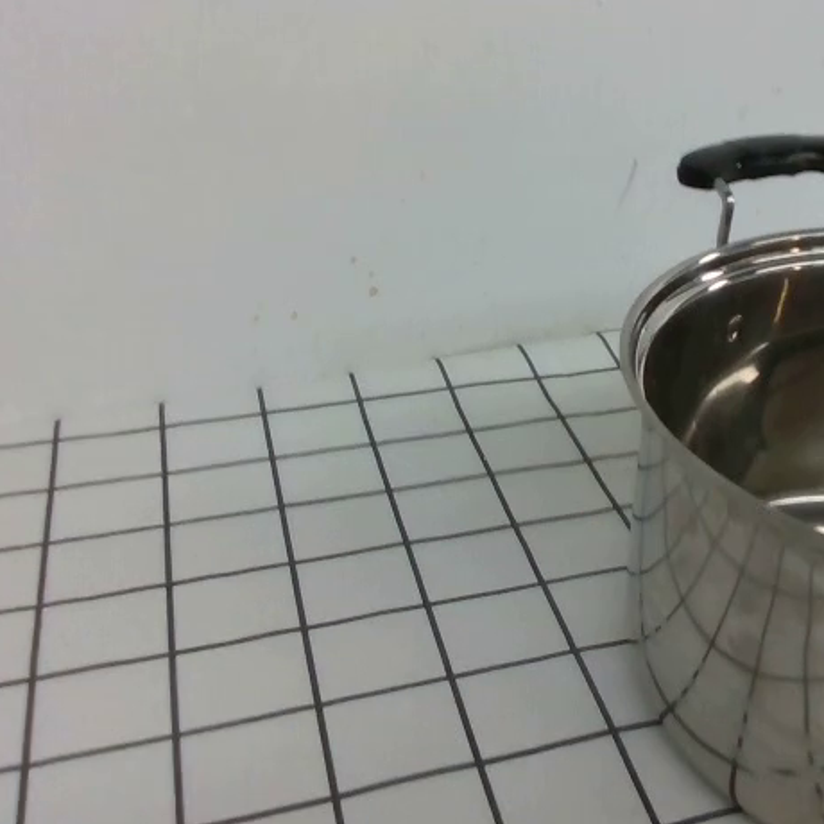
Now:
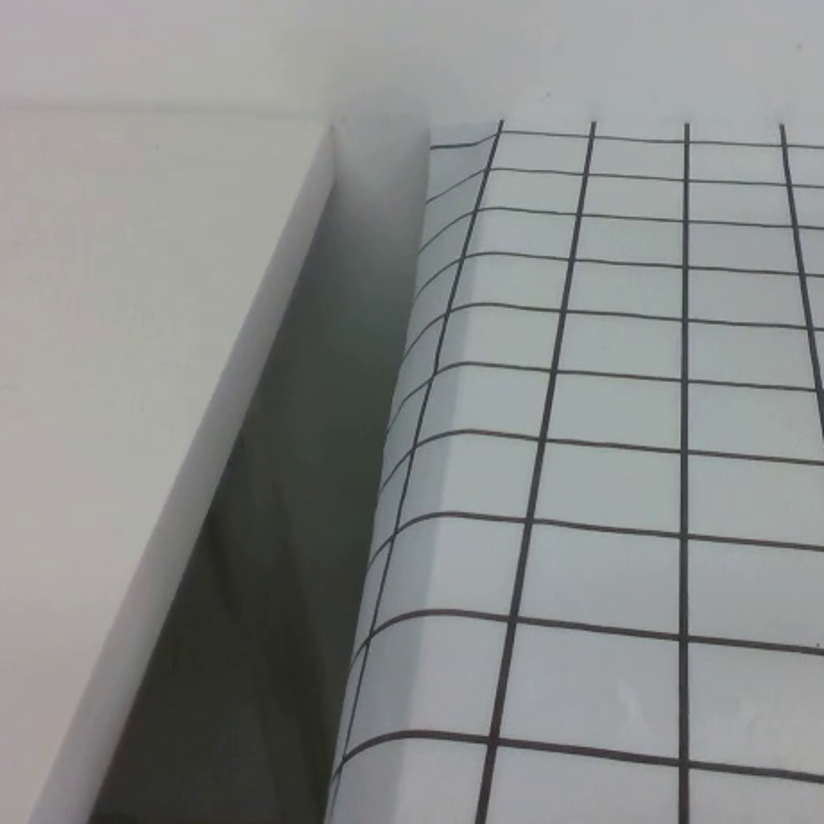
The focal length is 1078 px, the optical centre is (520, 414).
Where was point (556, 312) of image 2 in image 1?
[23, 683]
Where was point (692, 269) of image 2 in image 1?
[177, 585]
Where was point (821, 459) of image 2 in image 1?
[326, 792]
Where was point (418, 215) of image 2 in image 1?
out of view
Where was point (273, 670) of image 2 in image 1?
out of view
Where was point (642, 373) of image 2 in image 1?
[127, 738]
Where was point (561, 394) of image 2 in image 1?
[34, 796]
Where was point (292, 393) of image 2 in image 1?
out of view
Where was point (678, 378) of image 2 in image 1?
[168, 733]
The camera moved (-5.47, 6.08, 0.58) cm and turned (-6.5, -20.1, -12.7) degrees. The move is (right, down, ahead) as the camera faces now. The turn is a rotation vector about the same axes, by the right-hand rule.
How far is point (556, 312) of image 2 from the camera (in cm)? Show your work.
In image 1: (23, 683)
Lens distortion: small
Without the rotation = (23, 683) rotated by (6.5, 20.1, 12.7) degrees = (406, 474)
Disparity in y = 474 - 312 = 162 px
Pixels from centre = 474 - 414 = 60 px
Depth = (focal length * move down - pixels from centre * move ahead) / disparity = (1078 * 6.08 - 60 * 0.58) / 162 = (6554.24 - 34.8) / 162 = 6519.44 / 162 = 40.2 cm
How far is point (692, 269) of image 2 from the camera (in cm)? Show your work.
In image 1: (177, 585)
Lens distortion: small
Without the rotation = (177, 585) rotated by (6.5, 20.1, 12.7) degrees = (551, 422)
Disparity in y = 422 - 269 = 153 px
Pixels from centre = 422 - 414 = 8 px
Depth = (focal length * move down - pixels from centre * move ahead) / disparity = (1078 * 6.08 - 8 * 0.58) / 153 = (6554.24 - 4.64) / 153 = 6549.6 / 153 = 42.8 cm
